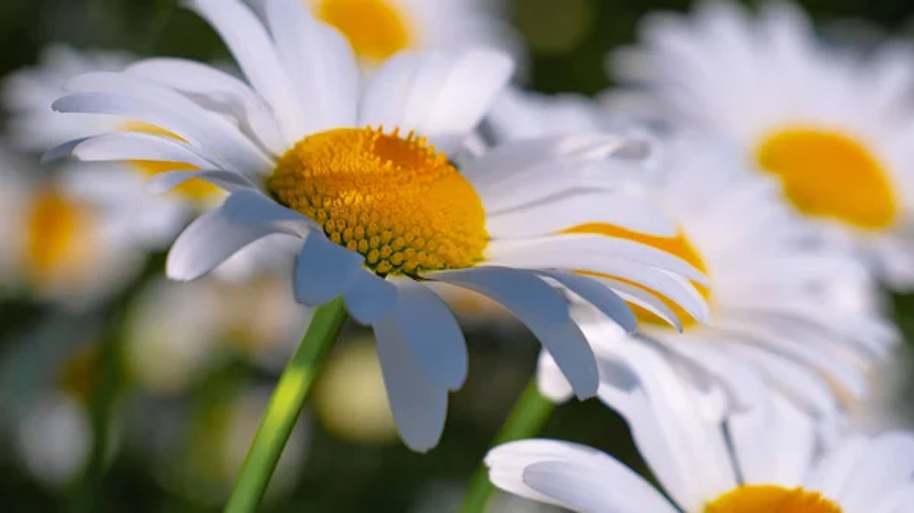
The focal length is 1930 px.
1. farther from camera: the background daisy flower near <745, 274> or the yellow pollen disc near <384, 200>?
(A) the background daisy flower (B) the yellow pollen disc
A
2. Tell me how far into the scene the white petal near <587, 254> sits, measured from the camera.
(A) 0.16 m (B) 0.08 m
A
3. Please determine how far apart the point at <220, 229> and the yellow pollen disc near <384, 200> are. Measure in meters. Roughly is fine.
0.02 m
4. Tell me if the point at <220, 229> is farther away than the point at <672, 399>.
(A) Yes (B) No
B
